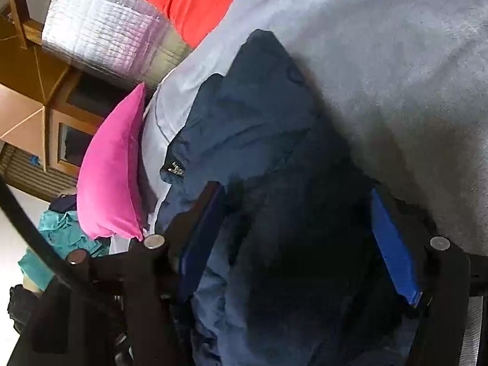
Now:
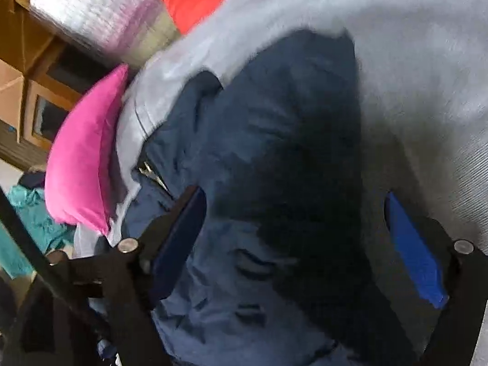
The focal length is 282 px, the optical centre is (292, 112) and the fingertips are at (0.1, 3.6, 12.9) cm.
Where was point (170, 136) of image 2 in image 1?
[192, 135]
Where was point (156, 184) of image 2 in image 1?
[183, 180]
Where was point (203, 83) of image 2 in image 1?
[215, 86]
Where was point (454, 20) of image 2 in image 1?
out of view
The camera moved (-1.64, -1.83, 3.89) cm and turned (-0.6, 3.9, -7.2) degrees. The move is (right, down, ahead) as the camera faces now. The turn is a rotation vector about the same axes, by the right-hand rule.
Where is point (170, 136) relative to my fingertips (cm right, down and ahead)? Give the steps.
Same point in image 1: (192, 135)
Lens distortion: small
Without the rotation = (192, 135) rotated by (0.6, -3.9, 7.2) degrees = (168, 118)
Shift in y = 118 - 136 = -18 px
Pixels from centre = 118 - 112 = 6 px
Depth = (focal length · move down - pixels from centre · move ahead) / shift = (282 · (-1.83) - 6 · 3.89) / (-18) = (-516.06 - 23.34) / (-18) = -539.4 / (-18) = 30.0 cm
Right of the camera ≈ -13.9 cm
Down from the camera ≈ 2.7 cm
Offset = (right, down, depth) - fingertips = (-13.9, 2.7, 30.0) - (0.1, 3.6, 12.9) = (-14.0, -0.9, 17.1) cm
Is that point where the fingertips would close? no
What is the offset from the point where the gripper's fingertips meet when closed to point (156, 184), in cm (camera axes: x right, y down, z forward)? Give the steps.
Same point in image 1: (183, 180)
Lens distortion: too large to triangulate
Depth by eye ≈ 29.8 cm
Right of the camera ≈ -16.1 cm
Down from the camera ≈ 8.4 cm
Offset = (right, down, depth) - fingertips = (-16.1, 8.4, 29.8) - (0.1, 3.6, 12.9) = (-16.2, 4.8, 16.9) cm
Is that point where the fingertips would close? no
